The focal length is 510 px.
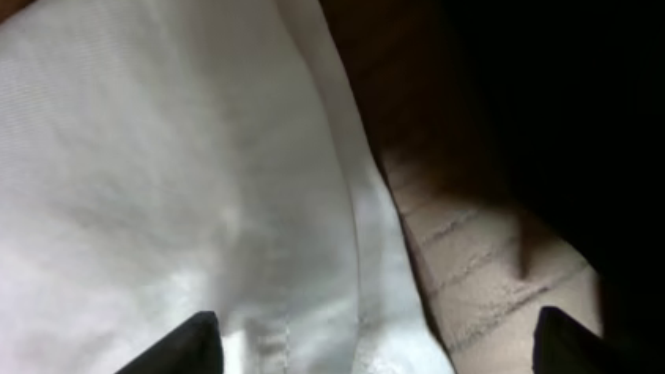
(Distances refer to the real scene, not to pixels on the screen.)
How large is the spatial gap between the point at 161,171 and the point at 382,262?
0.049 metres

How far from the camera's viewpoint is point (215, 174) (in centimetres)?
10.3

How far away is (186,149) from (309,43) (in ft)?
0.105

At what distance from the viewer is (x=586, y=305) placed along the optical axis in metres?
0.105

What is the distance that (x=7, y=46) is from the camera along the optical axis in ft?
0.346

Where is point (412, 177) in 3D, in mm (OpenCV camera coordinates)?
(16, -2, 103)

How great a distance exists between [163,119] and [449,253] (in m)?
0.064

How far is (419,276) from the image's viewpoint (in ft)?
0.363

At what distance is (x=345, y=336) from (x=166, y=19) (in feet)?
0.235

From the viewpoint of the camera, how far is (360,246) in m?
0.105

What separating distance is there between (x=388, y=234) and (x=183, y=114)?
0.047m

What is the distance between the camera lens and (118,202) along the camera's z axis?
0.111 meters

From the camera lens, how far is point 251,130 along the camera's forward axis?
0.099 metres

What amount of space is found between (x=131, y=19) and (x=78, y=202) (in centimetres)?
4.2

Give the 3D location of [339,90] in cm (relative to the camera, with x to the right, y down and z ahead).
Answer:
(0.2, -1.8, 9.8)

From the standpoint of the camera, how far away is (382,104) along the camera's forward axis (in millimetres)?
99

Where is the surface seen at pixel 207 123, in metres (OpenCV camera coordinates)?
(-0.024, -0.012, 0.100)

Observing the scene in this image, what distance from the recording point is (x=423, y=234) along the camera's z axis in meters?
0.107
